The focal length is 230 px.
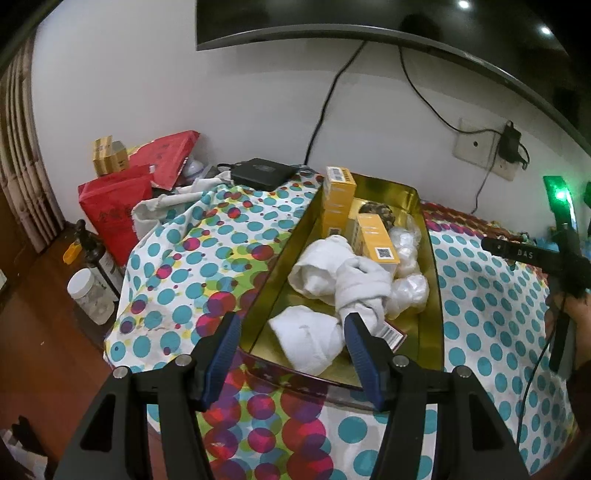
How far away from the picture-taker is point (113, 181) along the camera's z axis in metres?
0.29

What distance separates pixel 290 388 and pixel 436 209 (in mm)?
423

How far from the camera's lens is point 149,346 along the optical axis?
7.29 inches

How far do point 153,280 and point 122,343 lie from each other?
0.10 m

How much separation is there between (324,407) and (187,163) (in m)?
0.55

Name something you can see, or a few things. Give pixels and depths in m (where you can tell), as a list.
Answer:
- black box [262, 175]: 0.422 m
- TV [369, 22]
- gold tin tray [433, 296]: 0.181 m

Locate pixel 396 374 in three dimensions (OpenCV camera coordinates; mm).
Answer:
(38, 43, 68)

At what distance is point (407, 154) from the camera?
1.239 feet

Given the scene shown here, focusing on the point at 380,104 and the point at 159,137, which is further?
the point at 159,137

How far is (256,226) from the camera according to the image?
33.4 centimetres

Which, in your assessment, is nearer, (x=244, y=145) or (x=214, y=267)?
(x=214, y=267)

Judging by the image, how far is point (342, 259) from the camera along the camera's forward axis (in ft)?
0.68

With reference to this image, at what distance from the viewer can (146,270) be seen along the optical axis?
0.29 m

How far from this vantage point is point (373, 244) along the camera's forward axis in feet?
0.72

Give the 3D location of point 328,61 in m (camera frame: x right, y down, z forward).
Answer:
(0.069, -0.364, 0.306)

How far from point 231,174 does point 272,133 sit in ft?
0.44

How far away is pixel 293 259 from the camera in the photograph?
0.847 feet

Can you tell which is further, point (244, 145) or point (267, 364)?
point (244, 145)
